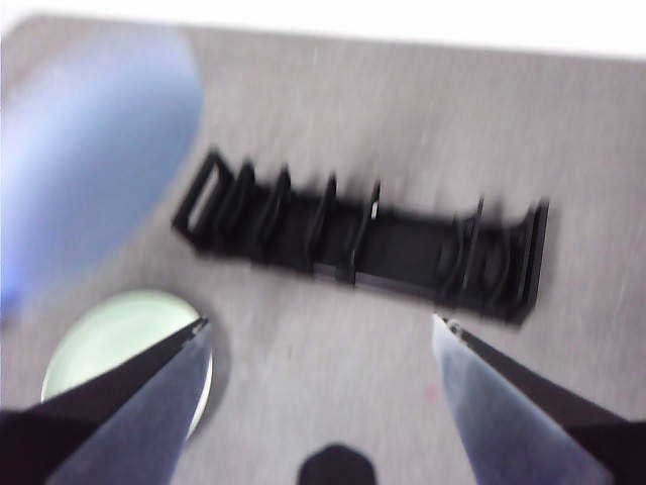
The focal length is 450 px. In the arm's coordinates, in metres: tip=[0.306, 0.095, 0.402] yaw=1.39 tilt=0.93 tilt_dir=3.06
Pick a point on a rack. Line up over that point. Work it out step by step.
Rack: at (364, 243)
Spot straight below the gripper: (381, 476)
Error right in the image ~ -0.005 m
Error up in the image ~ 0.252 m
Image right, in the arm's axes = (cos(yaw), sin(yaw)) = (cos(1.39), sin(1.39)) = (0.180, 0.984)
Image up, in the arm's axes = (-sin(yaw), cos(yaw)) = (-0.984, 0.180)
Move = error right * image right + error up * image up = -0.005 * (0.180, 0.984) + 0.252 * (-0.984, 0.180) = (-0.249, 0.040) m
Goal = tip + move = (0.306, 0.095) + (-0.249, 0.040) = (0.057, 0.135) m
Distance to move = sqrt((-0.249)**2 + 0.040**2) = 0.252 m
Lined up before moving (within 0.02 m)? 0.252 >= 0.02, so no
